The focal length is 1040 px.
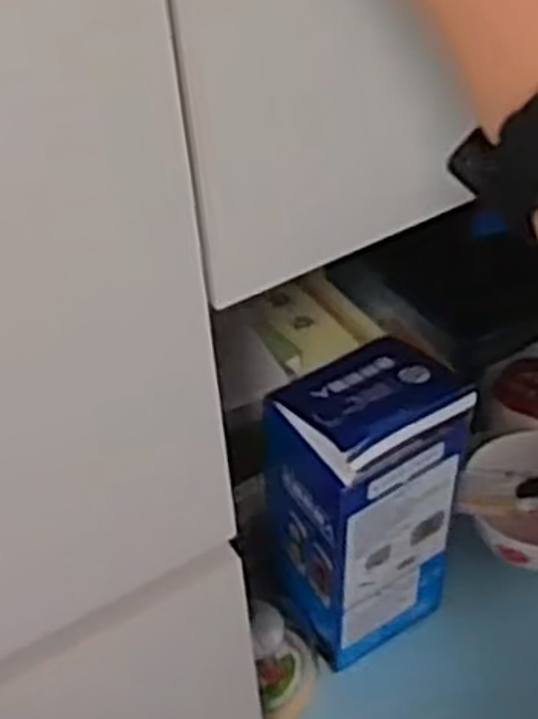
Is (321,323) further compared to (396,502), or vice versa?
(321,323)

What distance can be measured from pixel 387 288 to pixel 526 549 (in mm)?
444

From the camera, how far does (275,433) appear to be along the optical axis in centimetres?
76.5

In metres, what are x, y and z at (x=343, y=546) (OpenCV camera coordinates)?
(0.053, 0.134, 0.747)

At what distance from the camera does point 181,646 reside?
61.4 centimetres

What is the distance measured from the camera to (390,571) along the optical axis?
807 millimetres

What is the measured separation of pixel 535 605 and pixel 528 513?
0.261ft

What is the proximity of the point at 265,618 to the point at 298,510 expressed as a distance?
10.7 centimetres

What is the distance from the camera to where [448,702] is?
85.7 centimetres

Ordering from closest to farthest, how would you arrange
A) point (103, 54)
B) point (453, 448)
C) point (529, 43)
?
point (529, 43)
point (103, 54)
point (453, 448)

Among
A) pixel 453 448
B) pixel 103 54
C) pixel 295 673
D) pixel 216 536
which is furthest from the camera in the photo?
pixel 295 673

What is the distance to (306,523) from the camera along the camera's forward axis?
796 millimetres

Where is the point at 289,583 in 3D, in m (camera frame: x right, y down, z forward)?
(0.017, 0.186, 0.863)

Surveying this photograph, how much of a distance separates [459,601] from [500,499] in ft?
0.32

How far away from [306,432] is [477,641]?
0.29 m

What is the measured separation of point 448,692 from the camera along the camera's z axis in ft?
2.83

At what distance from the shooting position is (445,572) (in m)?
0.87

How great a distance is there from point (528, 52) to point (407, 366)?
0.46m

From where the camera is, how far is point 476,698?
85.5 centimetres

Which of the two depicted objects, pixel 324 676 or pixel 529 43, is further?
pixel 324 676

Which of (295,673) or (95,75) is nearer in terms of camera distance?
(95,75)

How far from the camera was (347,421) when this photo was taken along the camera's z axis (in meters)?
0.71

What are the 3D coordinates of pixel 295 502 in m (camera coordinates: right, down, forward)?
(0.020, 0.107, 0.781)
